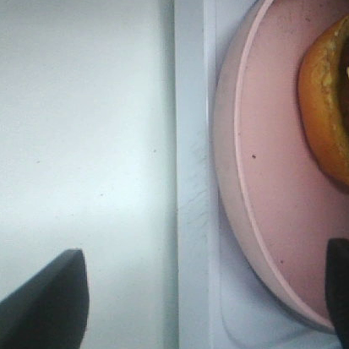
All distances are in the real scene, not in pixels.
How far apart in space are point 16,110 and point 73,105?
0.090ft

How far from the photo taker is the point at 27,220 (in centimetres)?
20.4

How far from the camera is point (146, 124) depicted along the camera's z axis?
24.2cm

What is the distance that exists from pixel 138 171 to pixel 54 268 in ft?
0.458

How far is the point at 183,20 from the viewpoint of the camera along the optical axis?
8.51 inches

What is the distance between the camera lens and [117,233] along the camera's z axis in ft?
0.753

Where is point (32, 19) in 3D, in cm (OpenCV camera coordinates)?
(-6.6, -7.3, 20.3)

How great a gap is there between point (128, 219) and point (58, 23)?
0.106 metres

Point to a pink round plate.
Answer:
(269, 195)

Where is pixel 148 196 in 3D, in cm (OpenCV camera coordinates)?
(-1.4, 1.2, 24.1)

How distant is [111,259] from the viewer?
227 mm

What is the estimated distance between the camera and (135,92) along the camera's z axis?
0.780ft

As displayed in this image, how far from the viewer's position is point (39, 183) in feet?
0.680

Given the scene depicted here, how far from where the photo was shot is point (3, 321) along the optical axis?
78 millimetres

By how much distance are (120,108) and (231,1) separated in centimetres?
8.5
